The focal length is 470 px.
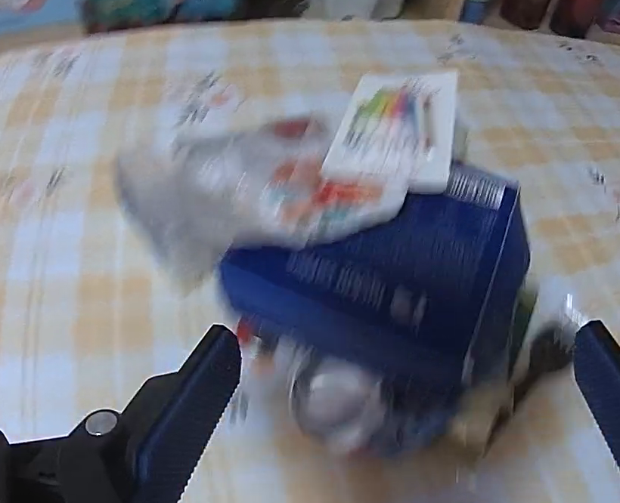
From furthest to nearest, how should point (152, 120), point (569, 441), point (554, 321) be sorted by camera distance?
1. point (152, 120)
2. point (554, 321)
3. point (569, 441)

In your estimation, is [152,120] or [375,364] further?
[152,120]

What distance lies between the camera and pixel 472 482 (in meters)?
0.207

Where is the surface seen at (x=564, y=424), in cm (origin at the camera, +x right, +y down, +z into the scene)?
(13.8, 10.4, 22.3)

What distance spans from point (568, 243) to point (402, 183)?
0.155 m

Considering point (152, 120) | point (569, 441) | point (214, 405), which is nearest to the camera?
point (214, 405)

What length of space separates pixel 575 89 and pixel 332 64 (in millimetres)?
273

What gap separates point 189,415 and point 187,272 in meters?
0.180

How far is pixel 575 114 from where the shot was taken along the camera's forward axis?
1.313 ft

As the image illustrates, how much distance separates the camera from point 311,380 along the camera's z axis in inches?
8.69

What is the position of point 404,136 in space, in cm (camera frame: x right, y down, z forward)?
(5.3, -6.6, 25.6)

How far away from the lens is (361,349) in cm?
18.6

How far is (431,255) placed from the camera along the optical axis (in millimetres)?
212

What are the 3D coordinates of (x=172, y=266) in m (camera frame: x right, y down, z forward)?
(-0.080, 0.010, 0.261)

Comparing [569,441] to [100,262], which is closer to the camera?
[569,441]

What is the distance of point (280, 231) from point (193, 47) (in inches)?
11.50

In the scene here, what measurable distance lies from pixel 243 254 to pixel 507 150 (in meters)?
0.257

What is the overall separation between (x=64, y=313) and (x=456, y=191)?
24.1cm

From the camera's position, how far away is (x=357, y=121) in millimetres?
267

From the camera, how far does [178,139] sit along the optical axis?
338 mm

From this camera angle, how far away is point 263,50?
16.40 inches

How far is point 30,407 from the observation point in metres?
0.215

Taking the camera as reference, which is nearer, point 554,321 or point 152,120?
point 554,321
